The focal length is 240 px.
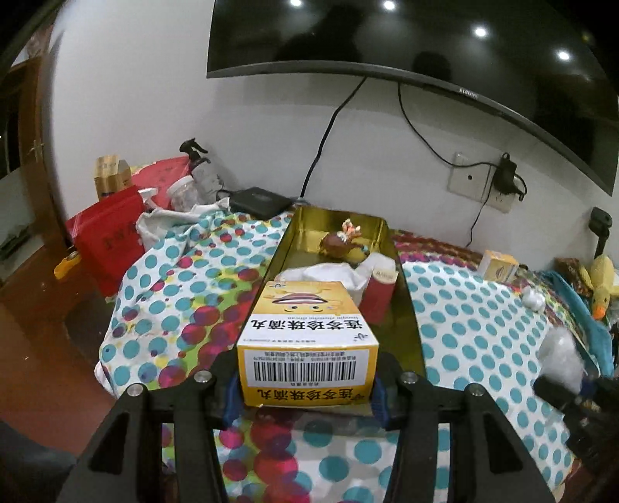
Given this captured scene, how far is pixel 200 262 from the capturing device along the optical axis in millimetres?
344

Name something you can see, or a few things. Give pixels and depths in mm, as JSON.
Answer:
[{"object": "brown figurine", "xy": [338, 243], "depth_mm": 351}, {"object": "red cigarette pack", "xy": [381, 292], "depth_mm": 247}, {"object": "yellow medicine box", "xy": [305, 332], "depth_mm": 88}, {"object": "gold tray", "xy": [406, 310], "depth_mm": 231}]

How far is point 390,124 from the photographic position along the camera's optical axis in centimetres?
38.6

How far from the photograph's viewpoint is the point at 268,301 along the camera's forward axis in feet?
0.405

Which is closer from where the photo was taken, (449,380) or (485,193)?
(449,380)

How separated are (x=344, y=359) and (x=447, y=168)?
0.480m

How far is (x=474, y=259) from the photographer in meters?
0.425

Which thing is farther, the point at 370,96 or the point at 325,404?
the point at 370,96

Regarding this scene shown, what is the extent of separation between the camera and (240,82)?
40.8cm

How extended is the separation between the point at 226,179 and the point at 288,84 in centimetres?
28.6

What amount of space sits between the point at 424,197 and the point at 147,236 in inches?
22.08

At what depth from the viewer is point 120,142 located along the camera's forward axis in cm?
57.8

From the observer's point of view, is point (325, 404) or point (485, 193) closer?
point (325, 404)

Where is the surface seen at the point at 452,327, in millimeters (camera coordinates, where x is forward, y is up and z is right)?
(272, -82, 199)

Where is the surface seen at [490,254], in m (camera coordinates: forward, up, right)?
(0.347, 0.024, 0.348)

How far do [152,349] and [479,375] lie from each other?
380 mm

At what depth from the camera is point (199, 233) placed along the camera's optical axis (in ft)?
1.319

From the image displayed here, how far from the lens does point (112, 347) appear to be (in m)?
0.199
